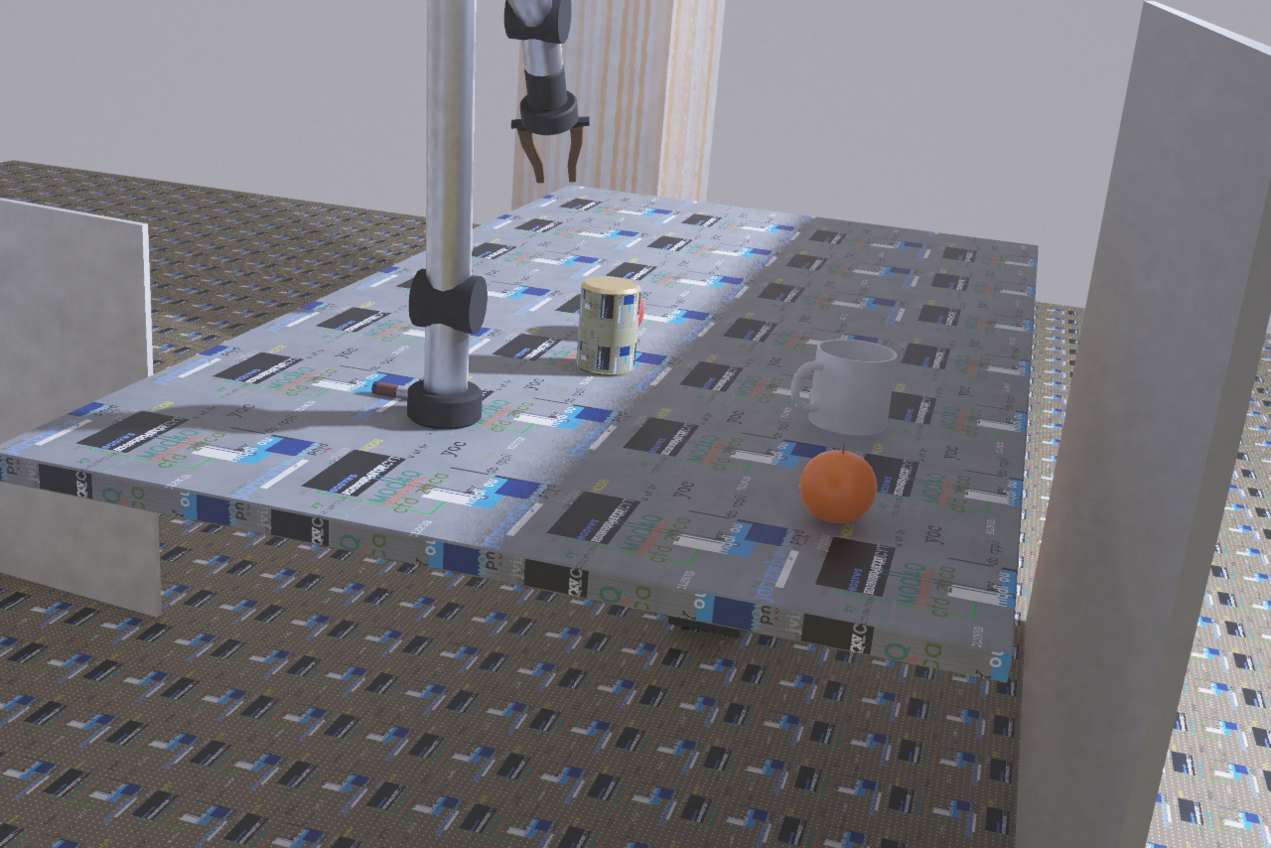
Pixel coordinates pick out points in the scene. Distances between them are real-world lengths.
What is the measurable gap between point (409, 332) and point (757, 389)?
471mm

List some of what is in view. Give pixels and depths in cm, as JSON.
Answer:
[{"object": "battery", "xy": [389, 389], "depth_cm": 160.6}]

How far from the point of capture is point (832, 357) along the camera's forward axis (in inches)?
62.93

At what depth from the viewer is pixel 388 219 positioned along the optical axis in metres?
6.424

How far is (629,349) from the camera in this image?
5.737 feet

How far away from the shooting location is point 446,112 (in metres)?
1.412

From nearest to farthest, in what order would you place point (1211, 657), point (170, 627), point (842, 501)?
point (842, 501)
point (170, 627)
point (1211, 657)

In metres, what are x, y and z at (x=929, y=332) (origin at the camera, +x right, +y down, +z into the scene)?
(0.433, -0.135, 2.080)

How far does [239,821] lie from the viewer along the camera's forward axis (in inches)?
85.37

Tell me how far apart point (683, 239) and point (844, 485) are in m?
1.303

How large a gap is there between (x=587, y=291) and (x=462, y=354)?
25.7 cm

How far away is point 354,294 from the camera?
2025 millimetres

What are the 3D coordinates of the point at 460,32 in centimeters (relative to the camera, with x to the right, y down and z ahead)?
(-17.2, -38.4, 138.4)

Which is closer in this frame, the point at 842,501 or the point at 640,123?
the point at 842,501

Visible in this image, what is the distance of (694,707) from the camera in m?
2.594

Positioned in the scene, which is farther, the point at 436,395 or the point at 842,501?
the point at 436,395

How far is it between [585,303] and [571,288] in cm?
43.1

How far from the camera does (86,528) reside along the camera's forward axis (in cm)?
275.1
